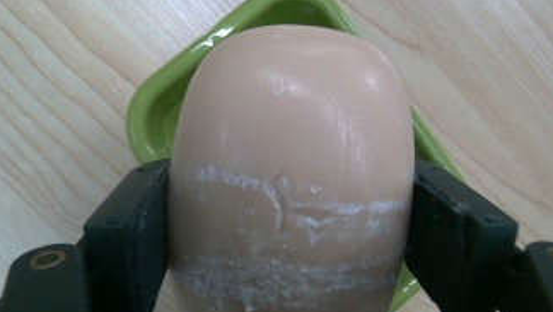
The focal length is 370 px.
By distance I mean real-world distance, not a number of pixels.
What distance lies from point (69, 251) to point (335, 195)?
52 millimetres

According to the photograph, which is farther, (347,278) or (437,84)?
(437,84)

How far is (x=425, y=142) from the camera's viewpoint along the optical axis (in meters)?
0.150

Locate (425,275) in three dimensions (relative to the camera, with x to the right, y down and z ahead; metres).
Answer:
(0.034, 0.027, 0.085)

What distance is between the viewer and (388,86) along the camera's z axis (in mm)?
84

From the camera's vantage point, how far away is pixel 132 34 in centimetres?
16.2

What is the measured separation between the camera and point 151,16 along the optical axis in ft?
0.534

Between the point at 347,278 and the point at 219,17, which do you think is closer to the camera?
the point at 347,278

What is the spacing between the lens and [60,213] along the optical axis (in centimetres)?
15.7

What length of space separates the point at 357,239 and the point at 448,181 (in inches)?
1.06

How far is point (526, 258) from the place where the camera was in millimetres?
67

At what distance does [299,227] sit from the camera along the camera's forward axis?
7.5 centimetres

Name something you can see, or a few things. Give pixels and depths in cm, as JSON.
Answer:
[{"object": "green soap dish", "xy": [159, 108], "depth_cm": 13.8}]

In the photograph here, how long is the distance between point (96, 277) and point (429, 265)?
70mm

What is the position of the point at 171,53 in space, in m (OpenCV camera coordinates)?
(-0.047, -0.045, 0.165)

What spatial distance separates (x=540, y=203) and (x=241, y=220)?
0.193 metres

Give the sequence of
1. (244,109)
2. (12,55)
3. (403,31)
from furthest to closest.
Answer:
1. (403,31)
2. (12,55)
3. (244,109)

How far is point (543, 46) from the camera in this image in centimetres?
19.8
